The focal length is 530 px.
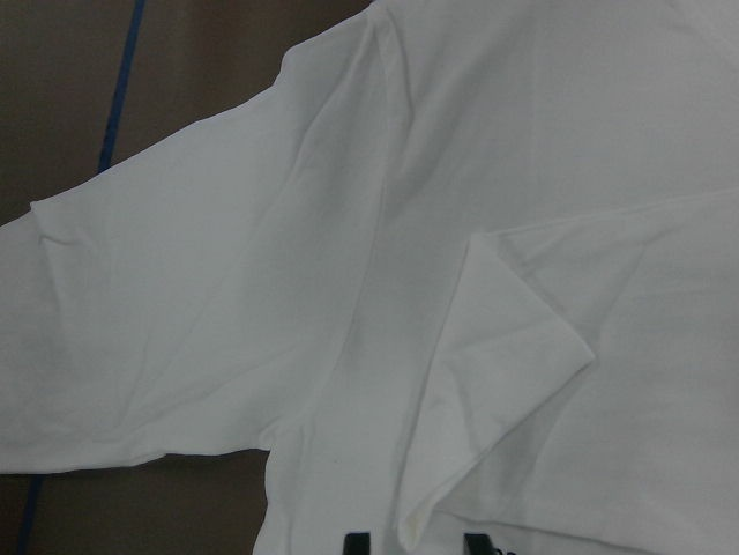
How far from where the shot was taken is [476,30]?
291 millimetres

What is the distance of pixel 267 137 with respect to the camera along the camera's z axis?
1.066ft

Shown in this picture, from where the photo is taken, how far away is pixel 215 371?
305 mm

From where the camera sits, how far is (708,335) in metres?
0.226

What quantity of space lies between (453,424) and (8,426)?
0.973 feet

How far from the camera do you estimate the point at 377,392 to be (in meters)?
0.270

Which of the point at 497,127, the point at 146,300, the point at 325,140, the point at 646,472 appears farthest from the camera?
the point at 146,300

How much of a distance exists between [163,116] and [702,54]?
12.35 inches

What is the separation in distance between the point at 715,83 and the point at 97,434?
0.382 metres

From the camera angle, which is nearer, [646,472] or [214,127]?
[646,472]

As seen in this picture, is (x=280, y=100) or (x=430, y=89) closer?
(x=430, y=89)

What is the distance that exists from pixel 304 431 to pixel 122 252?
0.172 meters

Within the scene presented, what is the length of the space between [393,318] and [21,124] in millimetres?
336

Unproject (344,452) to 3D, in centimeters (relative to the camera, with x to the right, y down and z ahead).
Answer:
(-1.3, 8.9, 27.0)

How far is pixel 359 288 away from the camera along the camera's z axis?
0.933 feet

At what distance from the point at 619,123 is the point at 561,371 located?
122 millimetres

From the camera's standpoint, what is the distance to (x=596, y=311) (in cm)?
24.3

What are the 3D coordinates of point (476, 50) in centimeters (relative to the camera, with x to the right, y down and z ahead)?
(5.7, -12.2, 28.8)

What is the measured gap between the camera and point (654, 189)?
0.804 feet

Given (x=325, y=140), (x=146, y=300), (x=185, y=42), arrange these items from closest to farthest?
(x=325, y=140) < (x=146, y=300) < (x=185, y=42)

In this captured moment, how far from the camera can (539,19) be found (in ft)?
0.917

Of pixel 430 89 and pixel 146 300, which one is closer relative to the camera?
pixel 430 89

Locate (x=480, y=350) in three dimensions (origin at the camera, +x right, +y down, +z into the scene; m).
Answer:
(0.053, 0.036, 0.257)
